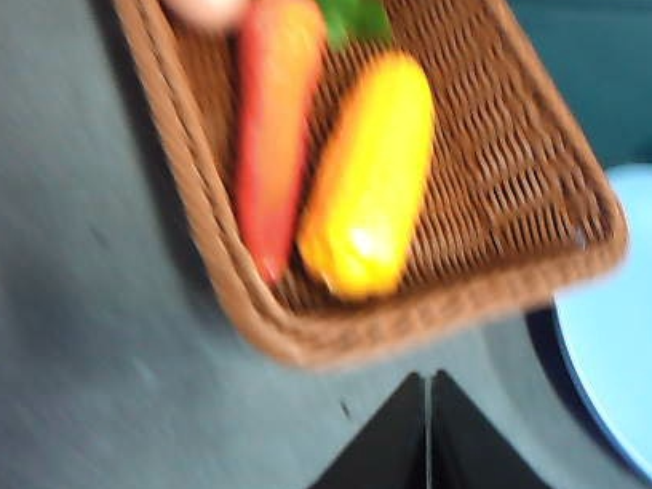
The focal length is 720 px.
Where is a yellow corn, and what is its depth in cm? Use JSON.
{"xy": [366, 174], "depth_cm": 30.3}
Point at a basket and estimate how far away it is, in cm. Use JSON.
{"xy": [537, 192], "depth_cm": 36.8}
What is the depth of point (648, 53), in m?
0.546
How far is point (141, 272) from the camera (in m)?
0.302
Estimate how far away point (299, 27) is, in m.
0.334
